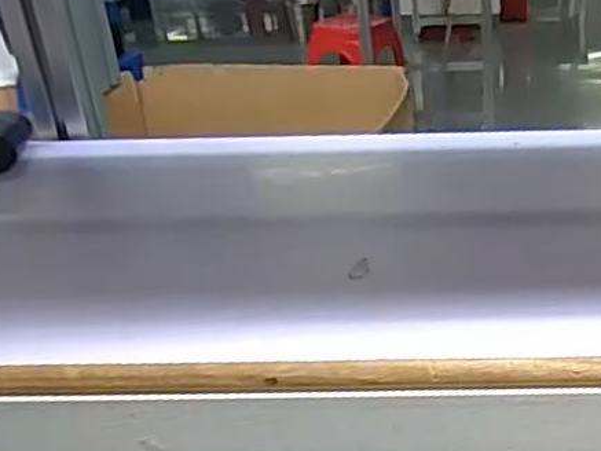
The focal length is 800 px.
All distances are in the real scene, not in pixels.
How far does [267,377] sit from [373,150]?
0.299m

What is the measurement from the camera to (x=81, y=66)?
0.683 meters

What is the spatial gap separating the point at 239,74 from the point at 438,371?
1779mm

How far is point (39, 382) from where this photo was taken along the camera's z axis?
395mm

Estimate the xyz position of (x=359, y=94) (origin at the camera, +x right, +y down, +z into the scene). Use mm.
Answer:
(150, -309, 1933)

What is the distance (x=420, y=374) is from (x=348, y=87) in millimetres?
1647

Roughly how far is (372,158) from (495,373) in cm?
31.0

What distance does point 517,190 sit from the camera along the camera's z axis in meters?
0.592

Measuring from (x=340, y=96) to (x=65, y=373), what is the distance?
1.629 meters

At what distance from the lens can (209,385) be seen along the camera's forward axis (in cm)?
37.5

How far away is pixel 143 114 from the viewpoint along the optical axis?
2168 mm

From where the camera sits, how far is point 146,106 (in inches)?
85.08

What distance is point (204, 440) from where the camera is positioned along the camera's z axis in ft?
1.291

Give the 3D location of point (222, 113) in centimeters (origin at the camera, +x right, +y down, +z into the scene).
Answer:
(-17.4, -27.4, 210.1)

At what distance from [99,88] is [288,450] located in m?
0.416

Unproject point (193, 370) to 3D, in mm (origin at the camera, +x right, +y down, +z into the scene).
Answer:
(-45, 66, 376)

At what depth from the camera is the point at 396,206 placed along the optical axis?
0.636 m

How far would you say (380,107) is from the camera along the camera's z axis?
1.904 m
